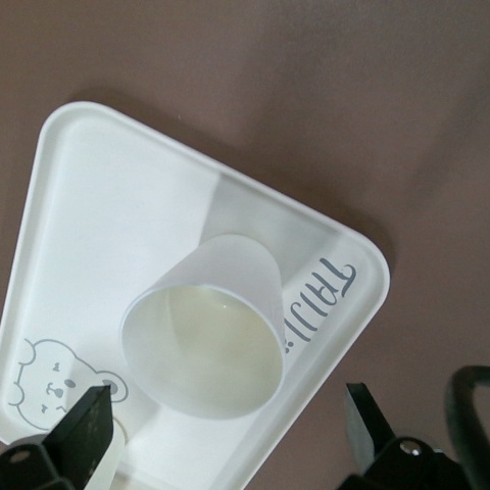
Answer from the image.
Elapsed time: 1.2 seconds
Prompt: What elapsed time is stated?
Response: 1.2 seconds

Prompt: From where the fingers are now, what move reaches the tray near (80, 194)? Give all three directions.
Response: To get to the tray near (80, 194): 96 millimeters to the left, 82 millimeters up and 91 millimeters forward.

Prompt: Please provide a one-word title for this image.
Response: Cup

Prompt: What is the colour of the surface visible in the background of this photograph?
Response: A plain brown surface

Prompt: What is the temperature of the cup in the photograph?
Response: It cannot be determined from the photograph.

